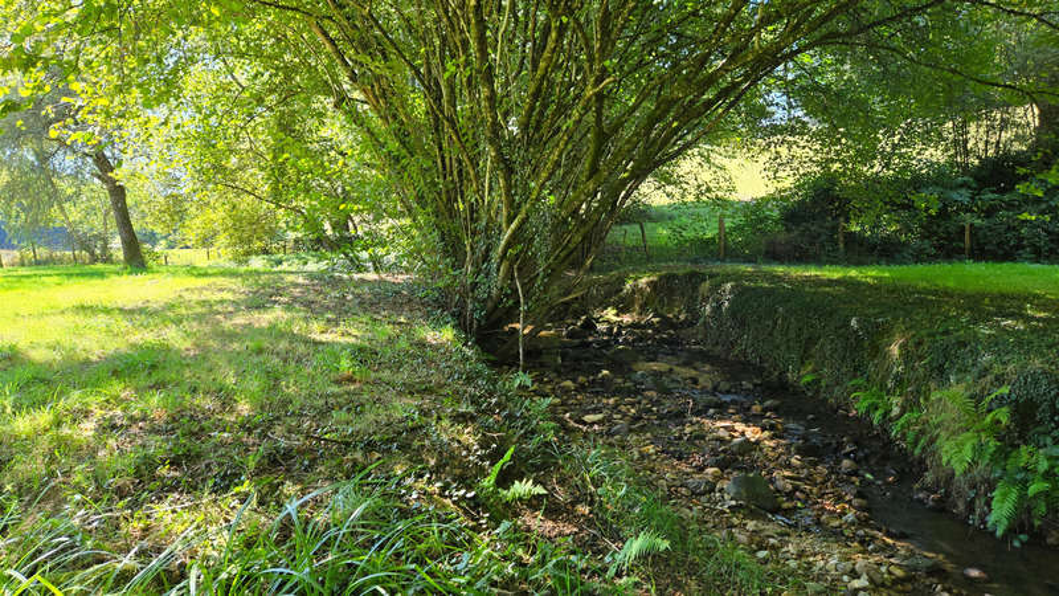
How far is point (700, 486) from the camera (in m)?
4.293
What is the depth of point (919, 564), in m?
3.434
